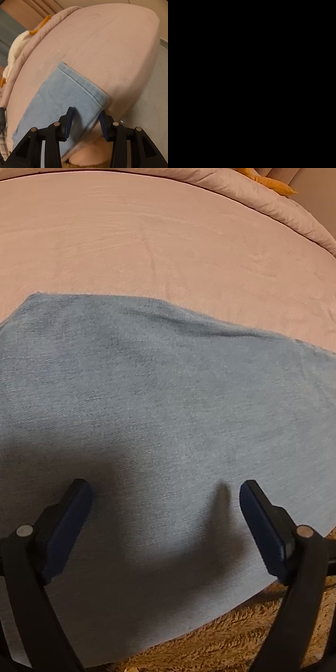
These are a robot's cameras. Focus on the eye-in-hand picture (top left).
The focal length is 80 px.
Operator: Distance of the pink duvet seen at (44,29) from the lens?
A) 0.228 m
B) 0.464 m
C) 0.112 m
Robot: B
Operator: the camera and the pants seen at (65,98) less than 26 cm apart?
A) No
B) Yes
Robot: B
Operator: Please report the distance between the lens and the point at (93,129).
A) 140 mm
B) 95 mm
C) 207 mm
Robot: B
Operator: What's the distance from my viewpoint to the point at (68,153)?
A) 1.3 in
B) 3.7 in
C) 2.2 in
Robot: B
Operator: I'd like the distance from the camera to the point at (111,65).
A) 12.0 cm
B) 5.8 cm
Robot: A
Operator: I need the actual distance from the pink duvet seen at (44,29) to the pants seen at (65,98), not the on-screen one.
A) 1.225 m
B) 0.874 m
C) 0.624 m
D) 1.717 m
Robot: C
